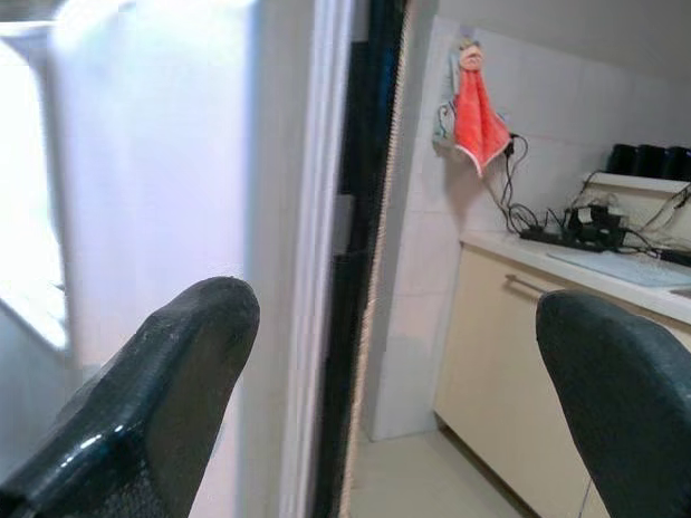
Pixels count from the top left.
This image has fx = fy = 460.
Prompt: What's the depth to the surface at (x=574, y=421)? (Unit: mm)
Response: about 85 millimeters

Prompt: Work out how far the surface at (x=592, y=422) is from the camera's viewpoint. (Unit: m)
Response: about 0.079 meters

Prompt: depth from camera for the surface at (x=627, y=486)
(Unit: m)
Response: about 0.070 meters

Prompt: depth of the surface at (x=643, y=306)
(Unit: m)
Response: about 0.871 meters

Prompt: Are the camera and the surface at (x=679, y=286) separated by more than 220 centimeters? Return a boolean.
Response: false

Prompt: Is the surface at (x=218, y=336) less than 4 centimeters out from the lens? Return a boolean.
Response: false

